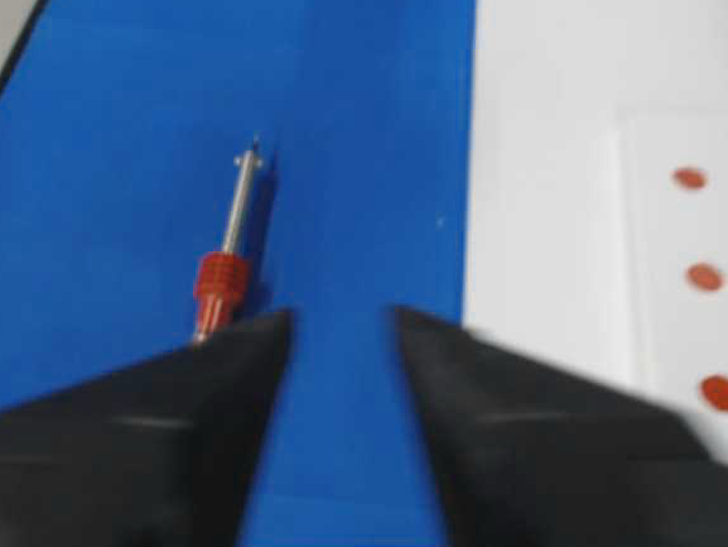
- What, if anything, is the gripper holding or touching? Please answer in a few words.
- Nothing visible
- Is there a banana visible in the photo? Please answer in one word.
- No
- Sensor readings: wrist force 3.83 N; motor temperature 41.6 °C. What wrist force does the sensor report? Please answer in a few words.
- 3.83 N
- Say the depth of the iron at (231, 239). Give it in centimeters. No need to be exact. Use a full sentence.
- The image puts the iron at (231, 239) at a depth of 41 cm.
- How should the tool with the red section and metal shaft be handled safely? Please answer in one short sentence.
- It should be grasped by its handle, keeping clear of the metal shaft and pointed tip.
